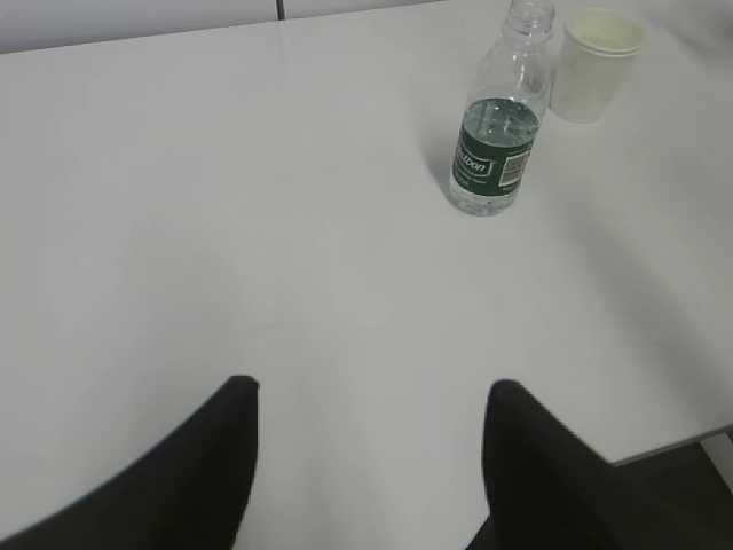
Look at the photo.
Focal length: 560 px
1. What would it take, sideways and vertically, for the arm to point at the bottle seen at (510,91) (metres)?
right 0.095 / up 0.039
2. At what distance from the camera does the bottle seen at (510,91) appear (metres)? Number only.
0.391
